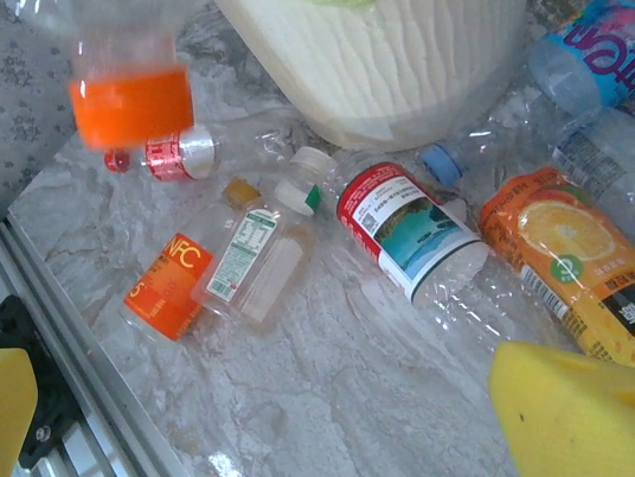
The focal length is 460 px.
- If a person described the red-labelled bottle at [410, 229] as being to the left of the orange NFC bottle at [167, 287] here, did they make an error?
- yes
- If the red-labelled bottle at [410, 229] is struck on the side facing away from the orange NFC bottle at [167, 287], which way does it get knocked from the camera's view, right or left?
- left
